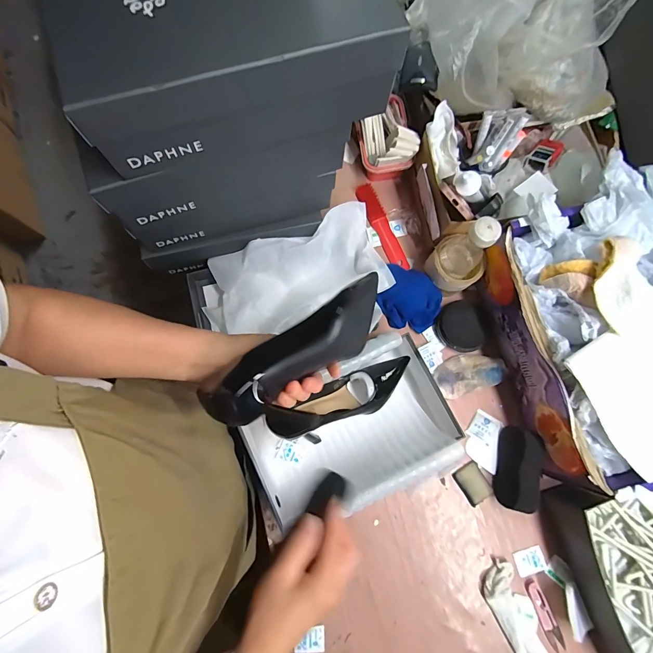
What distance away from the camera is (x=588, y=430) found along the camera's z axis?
1.581 ft

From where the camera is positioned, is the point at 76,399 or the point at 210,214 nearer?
the point at 76,399

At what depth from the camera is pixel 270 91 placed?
0.32 meters

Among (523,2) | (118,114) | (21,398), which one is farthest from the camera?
(523,2)

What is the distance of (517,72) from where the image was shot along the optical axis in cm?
57.2

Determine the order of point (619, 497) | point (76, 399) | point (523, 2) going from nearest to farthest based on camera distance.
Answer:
point (76, 399) < point (619, 497) < point (523, 2)

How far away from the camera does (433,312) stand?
0.62 meters

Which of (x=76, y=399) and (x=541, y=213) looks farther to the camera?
(x=541, y=213)

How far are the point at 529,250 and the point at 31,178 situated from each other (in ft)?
5.38

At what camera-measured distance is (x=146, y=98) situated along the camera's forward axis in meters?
0.29

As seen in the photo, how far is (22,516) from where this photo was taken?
18.5 cm

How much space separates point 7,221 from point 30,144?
0.33 metres

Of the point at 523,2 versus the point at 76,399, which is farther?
the point at 523,2

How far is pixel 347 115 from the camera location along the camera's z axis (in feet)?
1.25

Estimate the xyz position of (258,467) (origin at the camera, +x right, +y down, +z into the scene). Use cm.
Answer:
(-11.0, 22.6, 55.6)

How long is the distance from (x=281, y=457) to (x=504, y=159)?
0.63 metres

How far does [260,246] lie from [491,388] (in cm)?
46.8

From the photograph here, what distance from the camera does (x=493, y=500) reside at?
22.71 inches

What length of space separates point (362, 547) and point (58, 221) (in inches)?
59.60

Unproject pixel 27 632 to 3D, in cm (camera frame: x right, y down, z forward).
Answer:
(-14.7, 15.1, 17.1)

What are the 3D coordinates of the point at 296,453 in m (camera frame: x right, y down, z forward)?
(-0.050, 0.210, 0.576)

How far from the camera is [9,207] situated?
117.5cm

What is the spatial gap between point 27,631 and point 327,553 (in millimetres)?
219
